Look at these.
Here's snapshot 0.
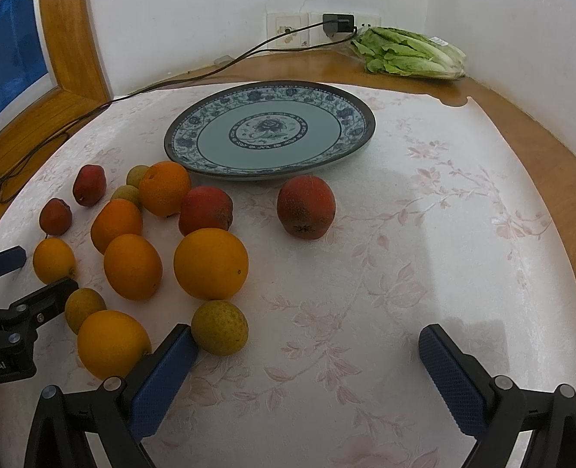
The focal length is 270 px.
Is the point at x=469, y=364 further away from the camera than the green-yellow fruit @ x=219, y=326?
no
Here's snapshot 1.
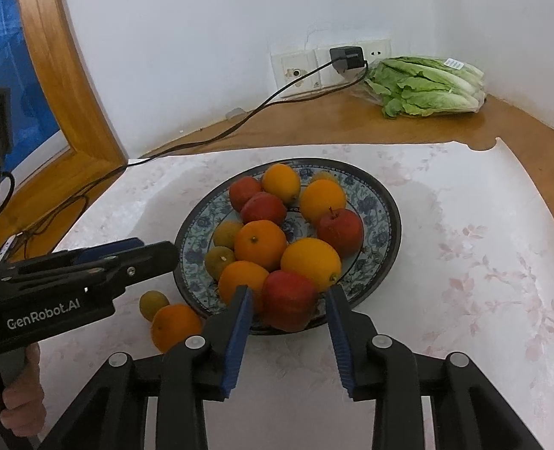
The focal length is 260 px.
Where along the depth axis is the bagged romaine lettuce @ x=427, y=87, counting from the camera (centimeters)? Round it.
30cm
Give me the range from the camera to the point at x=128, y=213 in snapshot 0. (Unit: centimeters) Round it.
13cm
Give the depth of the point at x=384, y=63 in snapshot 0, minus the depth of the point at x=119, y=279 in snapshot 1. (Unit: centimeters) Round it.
24cm
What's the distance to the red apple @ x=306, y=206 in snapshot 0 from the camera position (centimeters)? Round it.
13cm
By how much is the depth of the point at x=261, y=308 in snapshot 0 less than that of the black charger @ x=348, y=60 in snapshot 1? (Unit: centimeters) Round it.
27cm
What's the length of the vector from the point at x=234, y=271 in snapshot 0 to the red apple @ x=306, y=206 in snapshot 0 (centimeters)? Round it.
5cm
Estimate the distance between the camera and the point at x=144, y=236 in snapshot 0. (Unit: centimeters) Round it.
15cm
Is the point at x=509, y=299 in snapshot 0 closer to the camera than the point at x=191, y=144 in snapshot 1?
yes
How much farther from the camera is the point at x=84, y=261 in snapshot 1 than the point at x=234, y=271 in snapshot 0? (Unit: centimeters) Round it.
3cm
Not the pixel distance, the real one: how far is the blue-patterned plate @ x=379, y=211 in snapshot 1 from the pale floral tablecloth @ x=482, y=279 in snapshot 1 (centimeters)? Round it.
9cm
